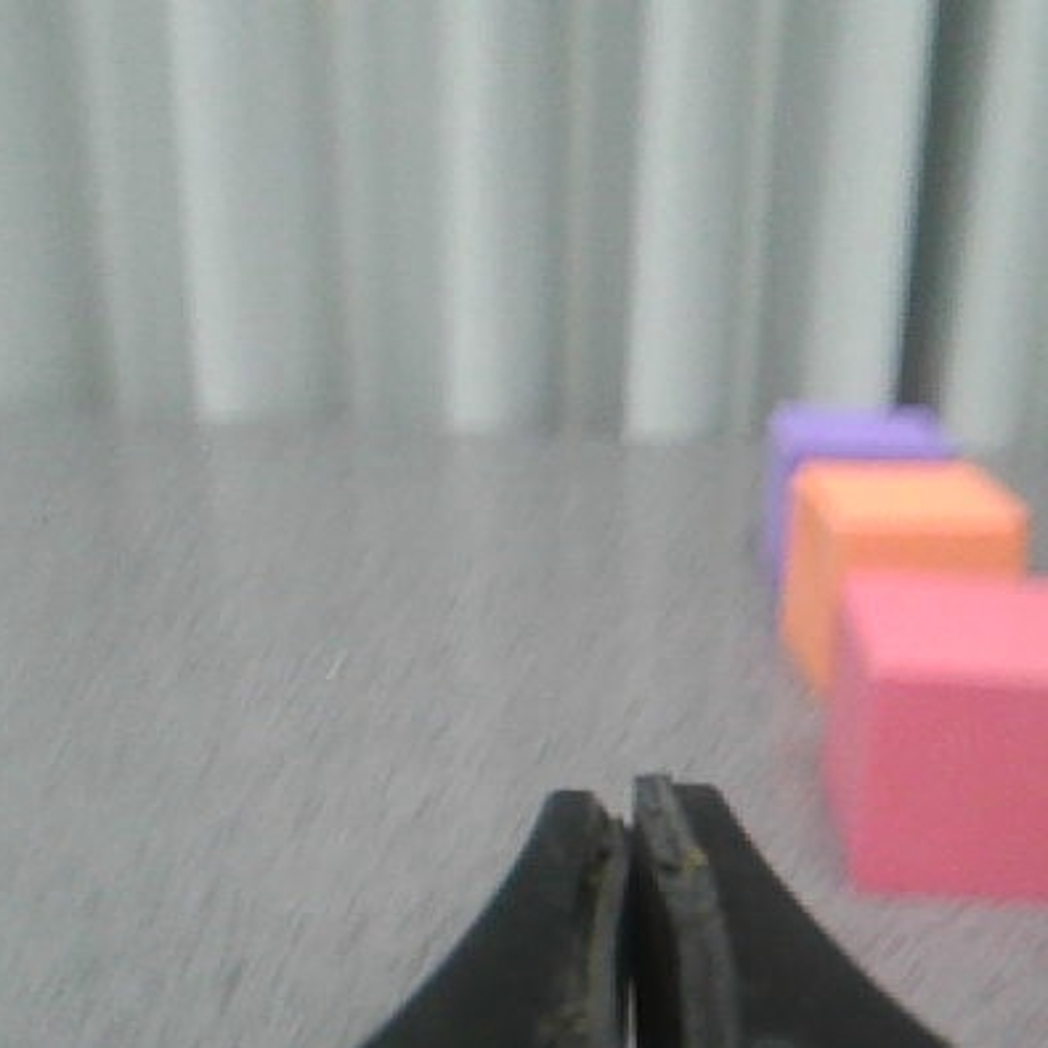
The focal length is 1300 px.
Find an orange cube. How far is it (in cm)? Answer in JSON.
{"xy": [874, 516], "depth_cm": 38.7}
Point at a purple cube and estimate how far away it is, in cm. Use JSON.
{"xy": [810, 431], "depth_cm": 49.0}
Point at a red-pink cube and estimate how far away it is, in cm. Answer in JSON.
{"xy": [985, 728], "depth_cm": 28.9}
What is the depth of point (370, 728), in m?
0.37
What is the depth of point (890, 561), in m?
0.39
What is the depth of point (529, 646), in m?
0.43
